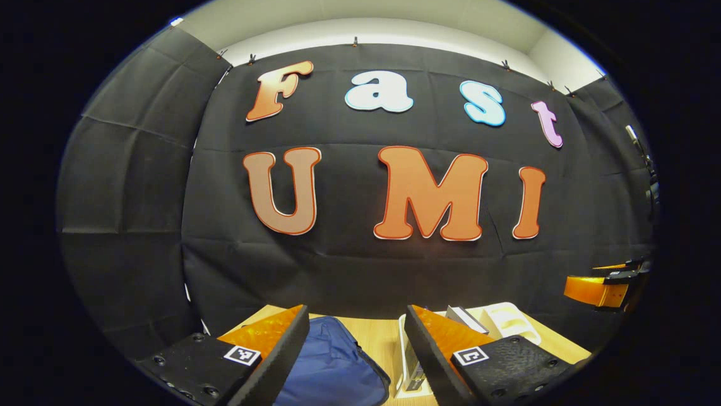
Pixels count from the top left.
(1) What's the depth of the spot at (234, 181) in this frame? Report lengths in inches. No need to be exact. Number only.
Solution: 26
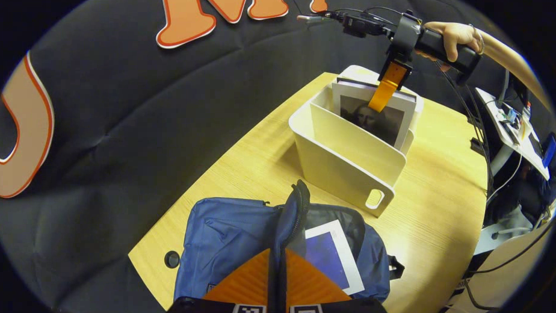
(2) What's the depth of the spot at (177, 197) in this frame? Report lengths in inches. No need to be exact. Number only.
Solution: 19
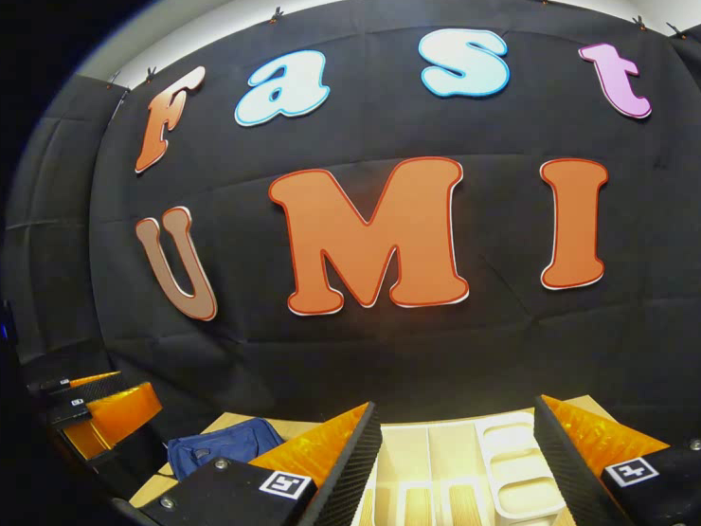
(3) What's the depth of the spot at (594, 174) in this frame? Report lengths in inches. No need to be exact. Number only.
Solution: 17
